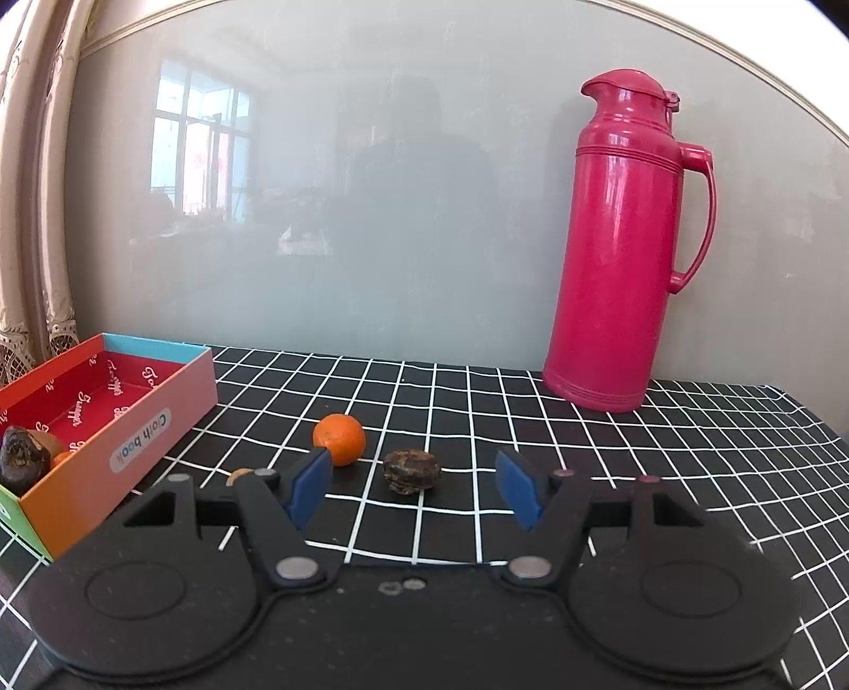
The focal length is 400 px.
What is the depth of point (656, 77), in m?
0.36
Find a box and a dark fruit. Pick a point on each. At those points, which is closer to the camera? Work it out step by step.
Box: at (119, 398), depth: about 33.0 cm
Dark fruit: at (408, 470), depth: about 25.7 cm
Compare the depths: 25.7 < 33.0
Answer: dark fruit
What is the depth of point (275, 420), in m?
0.34
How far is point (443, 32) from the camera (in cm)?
37.1
